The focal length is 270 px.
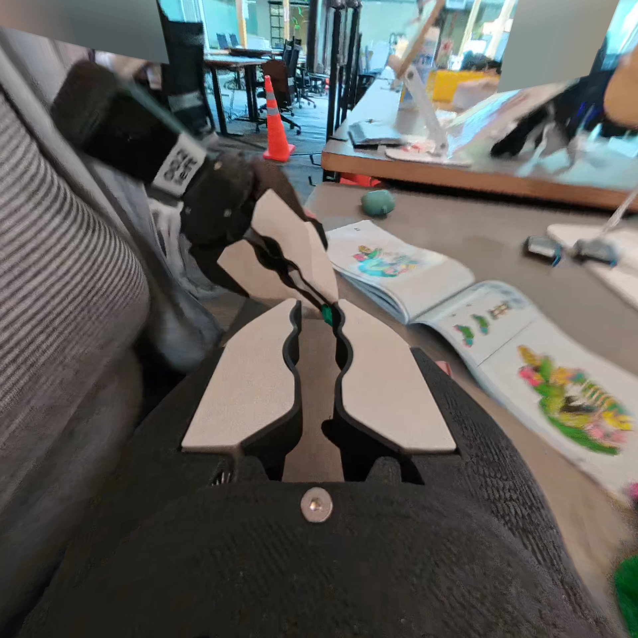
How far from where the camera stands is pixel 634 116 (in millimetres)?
325

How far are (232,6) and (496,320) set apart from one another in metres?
7.20

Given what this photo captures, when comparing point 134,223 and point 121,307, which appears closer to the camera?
point 121,307

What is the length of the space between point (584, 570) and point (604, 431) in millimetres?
104

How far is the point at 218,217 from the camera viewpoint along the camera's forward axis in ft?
0.63

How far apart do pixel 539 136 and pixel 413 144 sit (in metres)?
0.32

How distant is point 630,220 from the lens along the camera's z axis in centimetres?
48.8

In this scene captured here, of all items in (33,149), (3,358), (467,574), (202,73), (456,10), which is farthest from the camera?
(456,10)

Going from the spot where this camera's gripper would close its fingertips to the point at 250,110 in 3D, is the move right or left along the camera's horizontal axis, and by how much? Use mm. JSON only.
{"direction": "left", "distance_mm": 1077}

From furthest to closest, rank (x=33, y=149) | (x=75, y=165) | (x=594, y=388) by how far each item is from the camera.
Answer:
(x=594, y=388) > (x=75, y=165) > (x=33, y=149)

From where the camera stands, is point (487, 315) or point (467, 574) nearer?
point (467, 574)

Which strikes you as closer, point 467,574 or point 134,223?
point 467,574

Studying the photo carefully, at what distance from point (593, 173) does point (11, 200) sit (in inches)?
32.68

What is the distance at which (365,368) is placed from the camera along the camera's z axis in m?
0.09

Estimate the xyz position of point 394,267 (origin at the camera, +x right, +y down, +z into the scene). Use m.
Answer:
(0.091, -0.062, 0.322)

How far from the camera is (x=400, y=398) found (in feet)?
0.25

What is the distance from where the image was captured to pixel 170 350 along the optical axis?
31.9 centimetres

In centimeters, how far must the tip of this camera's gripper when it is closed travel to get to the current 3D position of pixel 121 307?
13.9

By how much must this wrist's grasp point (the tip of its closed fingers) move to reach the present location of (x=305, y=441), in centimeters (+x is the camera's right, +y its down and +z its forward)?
(-0.9, 9.4, 4.3)

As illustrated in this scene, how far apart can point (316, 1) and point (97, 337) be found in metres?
0.98

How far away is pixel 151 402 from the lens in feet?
0.93

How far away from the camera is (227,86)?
180.98 inches

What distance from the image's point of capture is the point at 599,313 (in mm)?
299

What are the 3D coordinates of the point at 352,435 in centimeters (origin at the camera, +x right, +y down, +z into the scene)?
(0.9, 3.1, 7.1)

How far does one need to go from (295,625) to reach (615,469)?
0.26 metres

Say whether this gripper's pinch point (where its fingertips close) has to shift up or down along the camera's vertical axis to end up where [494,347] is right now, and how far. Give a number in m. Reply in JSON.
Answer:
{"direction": "down", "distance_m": 0.034}

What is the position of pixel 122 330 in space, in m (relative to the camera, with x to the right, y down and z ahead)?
(-0.136, 0.008, 0.186)
